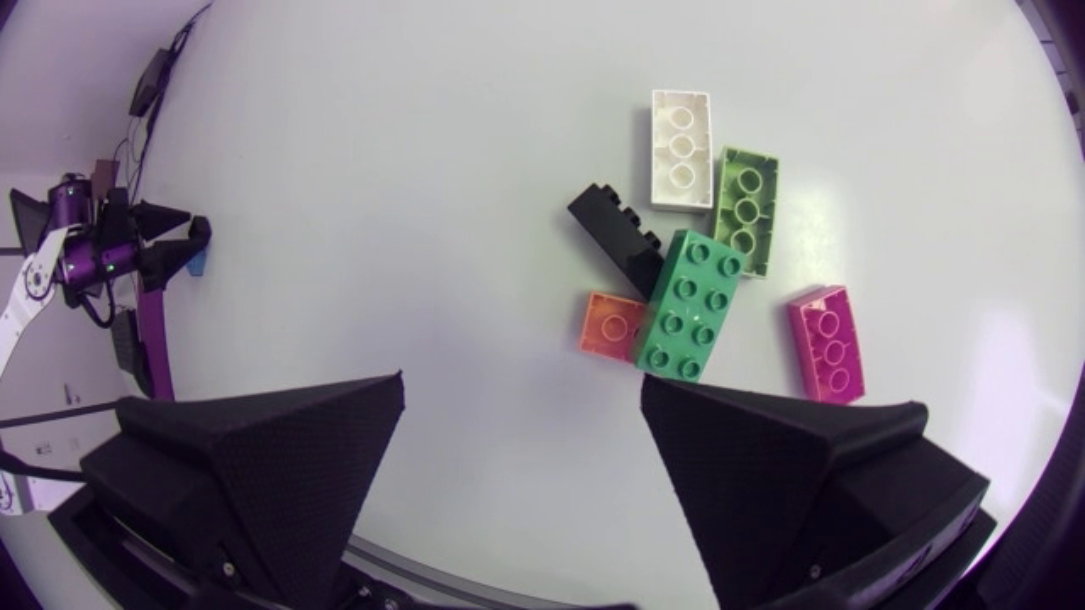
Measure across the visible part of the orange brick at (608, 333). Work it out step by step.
Physical size ≈ 3.1 cm
Edge pixels: (604, 356), (617, 296)
Size in pixels = √((617 - 604)² + (356 - 296)²) = 61 px
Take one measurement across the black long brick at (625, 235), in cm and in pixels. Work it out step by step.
Physical size ≈ 2.2 cm
Edge pixels: (605, 252), (640, 223)
Size in pixels = √((640 - 605)² + (252 - 223)²) = 45 px
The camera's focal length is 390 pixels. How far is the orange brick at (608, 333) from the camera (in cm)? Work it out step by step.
Distance from the camera = focal length · physical size / size in pixels = 390 · 3.1 / 61 = 19.8 cm
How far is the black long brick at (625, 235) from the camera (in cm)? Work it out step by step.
Distance from the camera = focal length · physical size / size in pixels = 390 · 2.2 / 45 = 19.1 cm
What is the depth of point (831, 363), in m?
0.151
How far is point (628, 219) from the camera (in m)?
0.176
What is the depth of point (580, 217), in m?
0.183
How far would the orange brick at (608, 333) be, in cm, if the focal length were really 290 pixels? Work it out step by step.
Distance from the camera = focal length · physical size / size in pixels = 290 · 3.1 / 61 = 14.7 cm
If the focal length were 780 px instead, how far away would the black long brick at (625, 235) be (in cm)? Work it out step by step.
Distance from the camera = focal length · physical size / size in pixels = 780 · 2.2 / 45 = 38.1 cm
